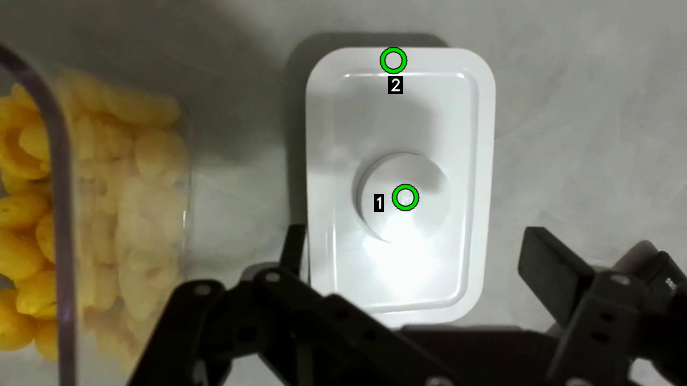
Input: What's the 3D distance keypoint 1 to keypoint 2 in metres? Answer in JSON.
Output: {"answer_m": 0.078}
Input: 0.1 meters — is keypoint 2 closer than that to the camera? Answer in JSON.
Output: {"answer": false}
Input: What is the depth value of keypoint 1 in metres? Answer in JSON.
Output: {"answer_m": 0.229}
